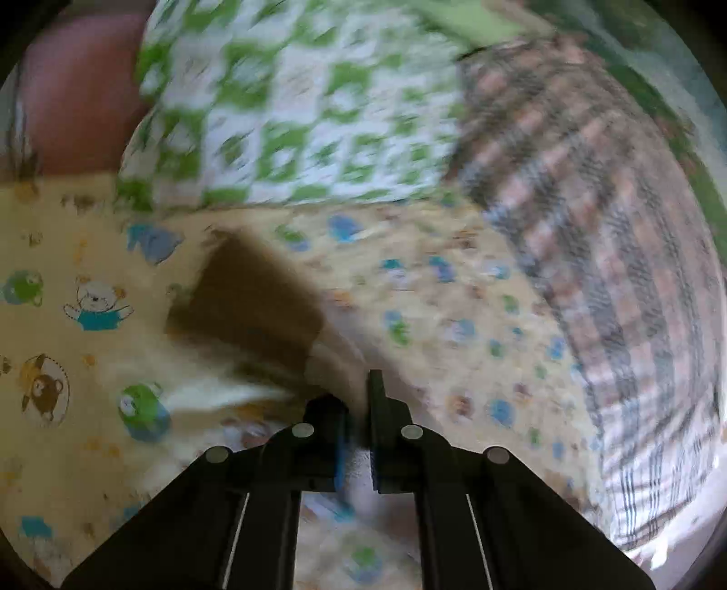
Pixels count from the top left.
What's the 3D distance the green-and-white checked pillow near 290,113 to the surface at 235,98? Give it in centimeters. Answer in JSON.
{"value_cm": 3.8}

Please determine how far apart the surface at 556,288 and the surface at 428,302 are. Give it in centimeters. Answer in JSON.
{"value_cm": 22.1}

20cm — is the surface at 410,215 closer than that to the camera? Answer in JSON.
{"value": false}

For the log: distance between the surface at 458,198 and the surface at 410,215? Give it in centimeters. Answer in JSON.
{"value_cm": 9.8}

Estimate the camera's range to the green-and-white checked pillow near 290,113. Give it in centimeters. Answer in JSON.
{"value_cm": 14.4}

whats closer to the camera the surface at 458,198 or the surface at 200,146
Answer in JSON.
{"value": "surface at 200,146"}

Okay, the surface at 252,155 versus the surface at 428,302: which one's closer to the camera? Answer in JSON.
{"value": "surface at 252,155"}

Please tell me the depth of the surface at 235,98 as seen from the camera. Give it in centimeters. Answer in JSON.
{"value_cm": 12.0}

